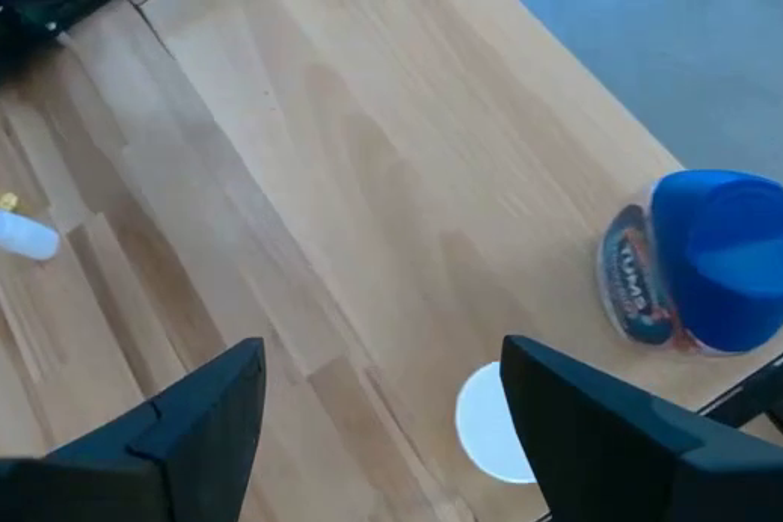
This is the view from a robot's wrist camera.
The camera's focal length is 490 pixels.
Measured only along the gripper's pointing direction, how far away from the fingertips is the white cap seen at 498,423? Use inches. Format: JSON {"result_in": 2.3}
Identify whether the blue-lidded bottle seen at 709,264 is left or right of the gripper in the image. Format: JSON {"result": "right"}
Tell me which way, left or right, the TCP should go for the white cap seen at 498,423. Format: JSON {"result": "right"}
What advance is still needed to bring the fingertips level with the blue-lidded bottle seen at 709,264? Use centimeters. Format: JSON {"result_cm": 6.0}
